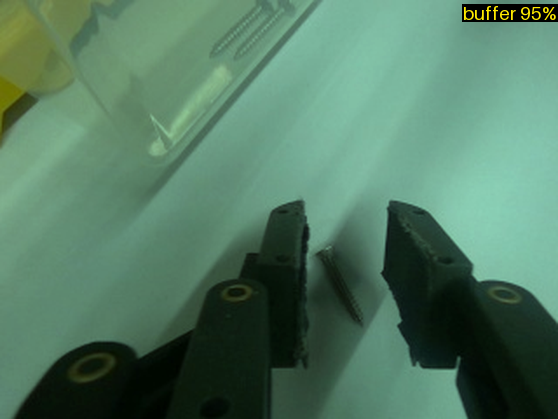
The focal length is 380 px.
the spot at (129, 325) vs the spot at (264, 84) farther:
the spot at (264, 84)
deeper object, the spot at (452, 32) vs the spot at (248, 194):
the spot at (452, 32)
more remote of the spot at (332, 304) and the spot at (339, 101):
the spot at (339, 101)
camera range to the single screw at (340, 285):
11.5 centimeters
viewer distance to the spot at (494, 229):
12.2 centimeters
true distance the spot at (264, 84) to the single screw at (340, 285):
7.9 centimeters
